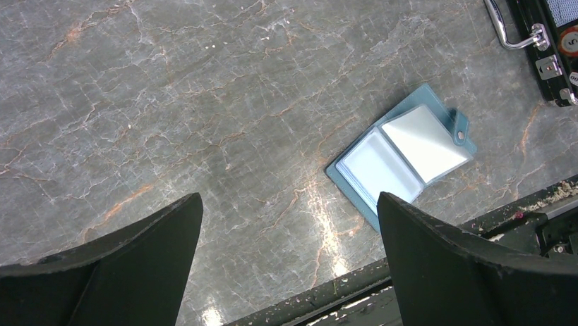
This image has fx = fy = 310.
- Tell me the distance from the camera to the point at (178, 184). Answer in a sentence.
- That's 0.319 metres.
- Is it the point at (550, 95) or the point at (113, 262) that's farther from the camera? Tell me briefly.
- The point at (550, 95).
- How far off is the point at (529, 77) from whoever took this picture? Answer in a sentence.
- It's roughly 0.421 metres from the lens.
